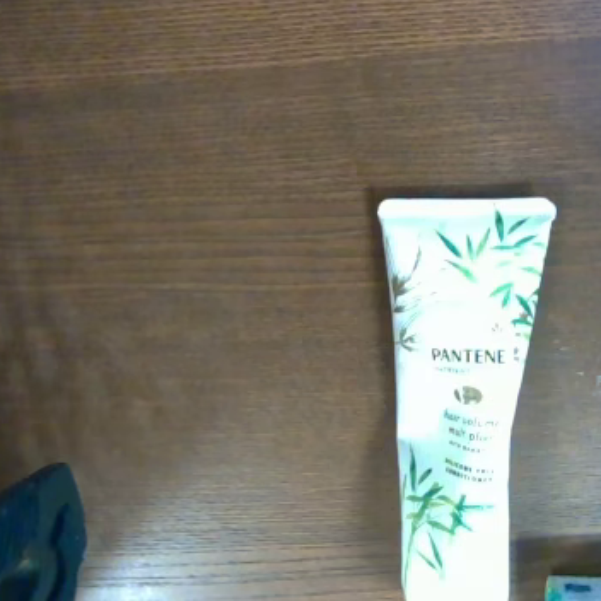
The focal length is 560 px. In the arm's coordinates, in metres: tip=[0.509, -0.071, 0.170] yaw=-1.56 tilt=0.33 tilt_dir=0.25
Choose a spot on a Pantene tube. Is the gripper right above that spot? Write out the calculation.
Pantene tube: at (465, 245)
Where the gripper would land: (385, 315)
Error right in the picture: about 0.034 m
Error up in the picture: about 0.036 m
Picture right, in the arm's axes = (cos(yaw), sin(yaw)) = (cos(-1.56), sin(-1.56)) = (0.011, -1.000)
Picture up, in the arm's axes = (-sin(yaw), cos(yaw)) = (1.000, 0.011)
Move = error right * picture right + error up * picture up = 0.034 * (0.011, -1.000) + 0.036 * (1.000, 0.011) = (0.036, -0.034) m
New position = tip + move = (0.509, -0.071) + (0.036, -0.034) = (0.545, -0.105) m
Length of the move = sqrt(0.036^2 + (-0.034)^2) = 0.050 m
Lined up (within 0.02 m)? 0.050 >= 0.02, so no
